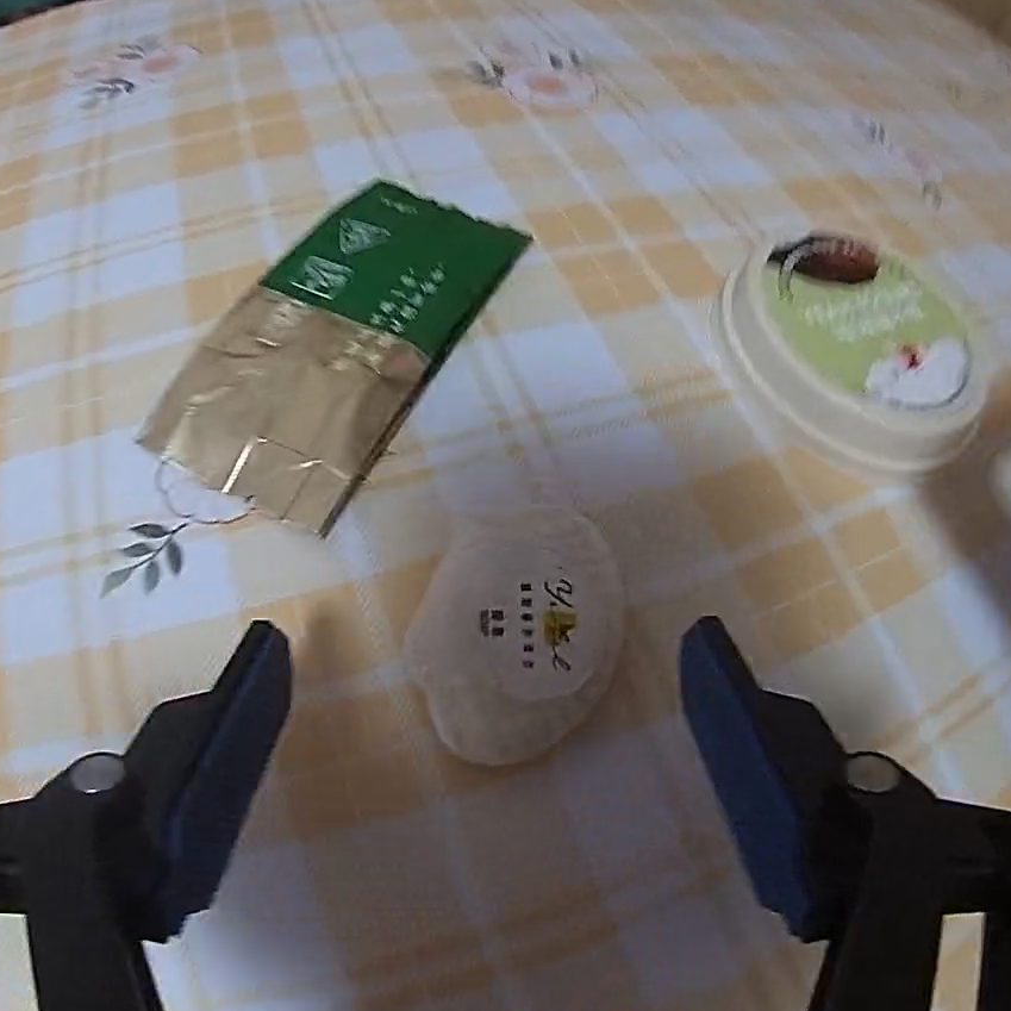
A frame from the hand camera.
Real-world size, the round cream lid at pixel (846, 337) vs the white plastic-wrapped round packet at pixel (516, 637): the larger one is the round cream lid.
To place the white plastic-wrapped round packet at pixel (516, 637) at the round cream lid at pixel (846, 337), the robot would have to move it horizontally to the right in the image.
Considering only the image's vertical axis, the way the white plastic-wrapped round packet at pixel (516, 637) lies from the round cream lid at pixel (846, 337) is down.
